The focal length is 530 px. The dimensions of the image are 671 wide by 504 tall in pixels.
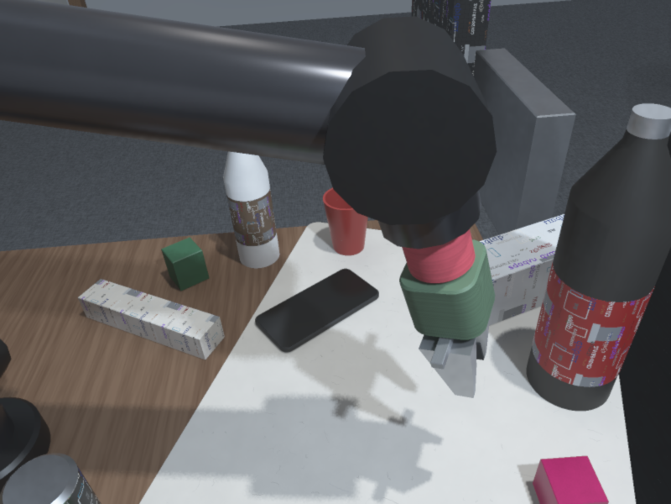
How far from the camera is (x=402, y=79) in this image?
0.789 feet

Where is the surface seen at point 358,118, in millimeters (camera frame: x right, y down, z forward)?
(11, -63, 253)

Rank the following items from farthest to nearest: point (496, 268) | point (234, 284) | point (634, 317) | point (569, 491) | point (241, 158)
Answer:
point (234, 284)
point (241, 158)
point (496, 268)
point (634, 317)
point (569, 491)

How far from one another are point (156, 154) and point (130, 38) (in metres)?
2.59

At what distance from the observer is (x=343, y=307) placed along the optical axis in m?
0.69

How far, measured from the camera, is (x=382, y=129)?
256mm

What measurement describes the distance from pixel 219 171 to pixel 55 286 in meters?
1.80

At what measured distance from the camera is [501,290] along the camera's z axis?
0.63 metres

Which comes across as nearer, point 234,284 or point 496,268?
point 496,268

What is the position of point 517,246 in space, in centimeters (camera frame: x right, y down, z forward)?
(22.6, -0.7, 66.0)

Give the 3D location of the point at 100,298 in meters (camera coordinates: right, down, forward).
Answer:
(-0.303, 0.060, 0.687)

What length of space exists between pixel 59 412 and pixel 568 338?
54.5 cm

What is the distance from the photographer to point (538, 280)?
2.131ft

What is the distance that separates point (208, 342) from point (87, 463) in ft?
0.57

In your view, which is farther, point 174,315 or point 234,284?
point 234,284

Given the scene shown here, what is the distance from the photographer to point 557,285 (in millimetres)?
498

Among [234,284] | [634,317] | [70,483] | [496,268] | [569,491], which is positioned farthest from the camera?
[234,284]

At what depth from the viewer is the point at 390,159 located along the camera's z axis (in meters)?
0.27

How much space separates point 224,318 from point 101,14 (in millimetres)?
473

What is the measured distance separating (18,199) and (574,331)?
100.08 inches

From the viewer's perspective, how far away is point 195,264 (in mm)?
737

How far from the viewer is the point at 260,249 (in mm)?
758

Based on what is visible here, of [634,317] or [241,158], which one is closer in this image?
[634,317]
